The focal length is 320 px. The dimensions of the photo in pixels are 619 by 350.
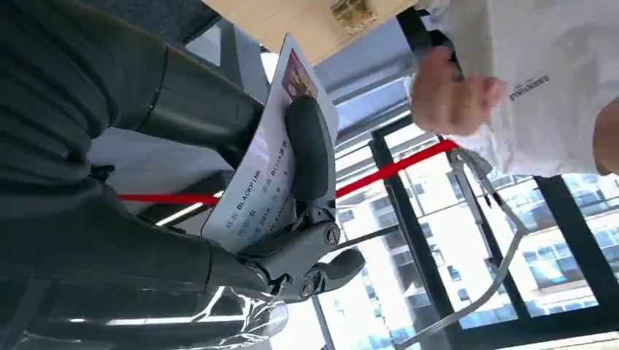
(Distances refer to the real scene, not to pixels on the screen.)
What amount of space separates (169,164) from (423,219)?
2451mm

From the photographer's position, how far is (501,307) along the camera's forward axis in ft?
9.016

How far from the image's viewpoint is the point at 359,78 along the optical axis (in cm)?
234.0

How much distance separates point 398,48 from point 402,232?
1857 mm

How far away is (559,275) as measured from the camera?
261.3 cm

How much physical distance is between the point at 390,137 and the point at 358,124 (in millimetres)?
498

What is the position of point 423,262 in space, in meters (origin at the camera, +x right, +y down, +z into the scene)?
(1.102, 0.835, 3.076)

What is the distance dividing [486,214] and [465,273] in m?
0.625

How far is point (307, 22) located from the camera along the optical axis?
489 millimetres

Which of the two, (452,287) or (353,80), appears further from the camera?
(452,287)

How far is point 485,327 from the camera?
2.759m

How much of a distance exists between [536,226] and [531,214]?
0.368 ft

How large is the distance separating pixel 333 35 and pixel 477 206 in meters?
2.541

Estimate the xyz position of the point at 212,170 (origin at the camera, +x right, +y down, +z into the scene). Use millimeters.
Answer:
(-961, -64, 3090)

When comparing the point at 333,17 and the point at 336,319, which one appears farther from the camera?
the point at 336,319

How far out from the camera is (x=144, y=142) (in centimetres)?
217.9

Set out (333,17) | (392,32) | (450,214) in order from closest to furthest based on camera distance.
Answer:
(333,17) → (392,32) → (450,214)

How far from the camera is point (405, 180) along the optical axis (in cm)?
337.1

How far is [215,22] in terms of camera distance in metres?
1.341

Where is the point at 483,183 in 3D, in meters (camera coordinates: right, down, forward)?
(1.273, 0.043, 2.306)

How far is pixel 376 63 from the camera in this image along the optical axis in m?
2.235

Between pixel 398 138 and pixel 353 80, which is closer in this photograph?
pixel 353 80

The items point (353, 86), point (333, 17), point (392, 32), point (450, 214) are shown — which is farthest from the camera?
point (450, 214)
